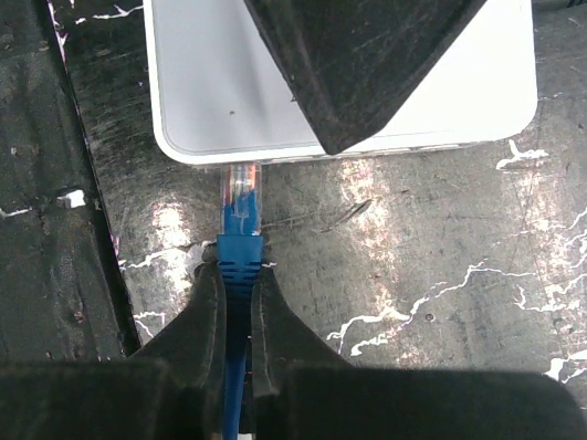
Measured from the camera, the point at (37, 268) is 15.0 centimeters away.
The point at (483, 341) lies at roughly 15.9 centimeters from the camera.
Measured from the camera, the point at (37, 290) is 15.0 centimeters away.
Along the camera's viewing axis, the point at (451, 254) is 15.7 centimeters out.
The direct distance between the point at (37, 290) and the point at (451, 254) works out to 13.5 centimeters.
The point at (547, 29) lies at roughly 15.5 centimeters from the camera.
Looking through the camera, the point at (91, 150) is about 14.7 centimeters away.
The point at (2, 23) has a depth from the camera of 14.6 centimeters.
